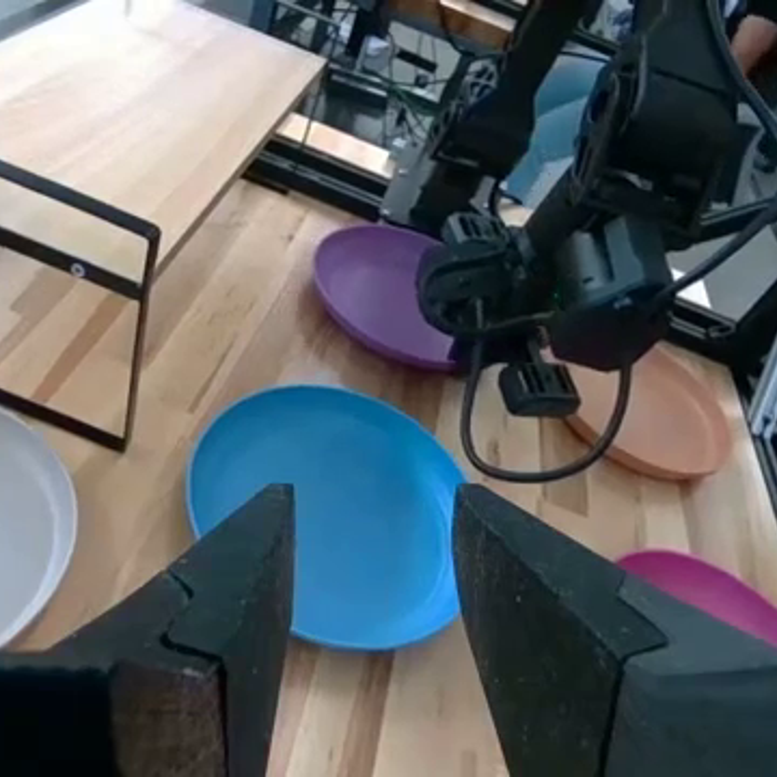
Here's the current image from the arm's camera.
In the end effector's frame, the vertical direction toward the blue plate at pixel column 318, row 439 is down.
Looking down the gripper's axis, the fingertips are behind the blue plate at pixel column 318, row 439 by 367 mm.
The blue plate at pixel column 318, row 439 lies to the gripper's left.
